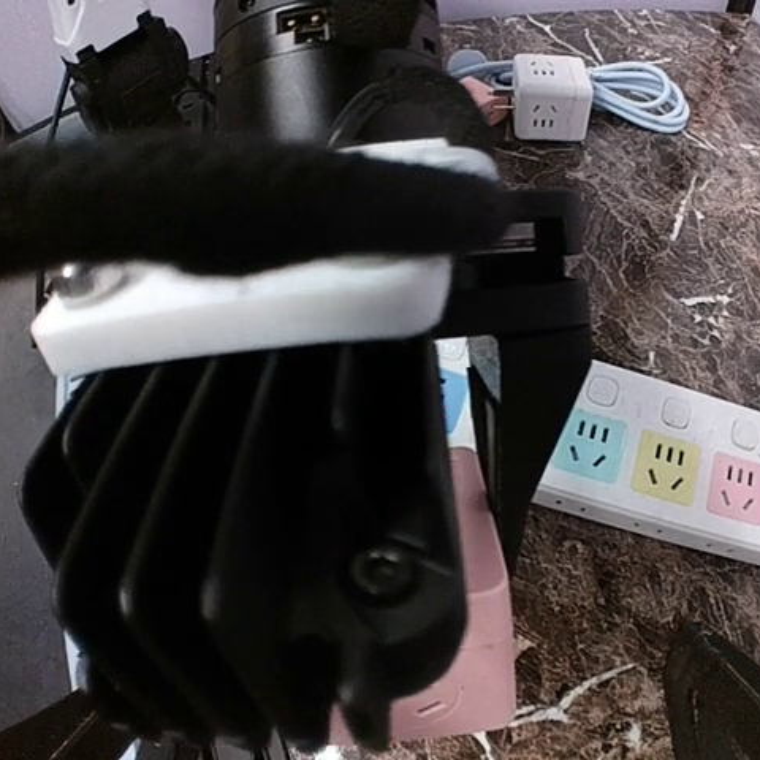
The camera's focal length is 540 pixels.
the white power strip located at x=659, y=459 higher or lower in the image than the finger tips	Higher.
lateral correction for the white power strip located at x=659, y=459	Right.
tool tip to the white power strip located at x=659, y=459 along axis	15.1 cm.
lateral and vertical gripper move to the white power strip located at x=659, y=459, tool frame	Right by 11.0 cm; down by 5.8 cm.
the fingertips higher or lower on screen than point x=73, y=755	Higher.
